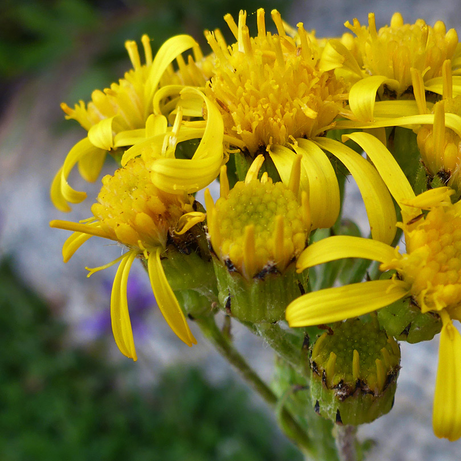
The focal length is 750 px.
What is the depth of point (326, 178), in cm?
5.2
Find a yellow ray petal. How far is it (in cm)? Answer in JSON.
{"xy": [408, 122], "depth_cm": 5.4}
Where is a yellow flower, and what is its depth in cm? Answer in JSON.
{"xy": [444, 287], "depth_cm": 5.1}
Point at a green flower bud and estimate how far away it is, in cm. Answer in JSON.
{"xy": [354, 371], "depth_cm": 5.3}
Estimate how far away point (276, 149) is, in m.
0.055
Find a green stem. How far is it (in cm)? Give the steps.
Location: (253, 382)
Edges: (200, 317), (312, 452)
Size in pixels = √((312 - 200)² + (452 - 317)²) = 175 px
Physical size ≈ 1.5 cm
Distance from the camera = focal length · physical size / size in pixels = 750 · 1.5 / 175 = 6.4 cm
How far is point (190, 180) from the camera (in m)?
0.051
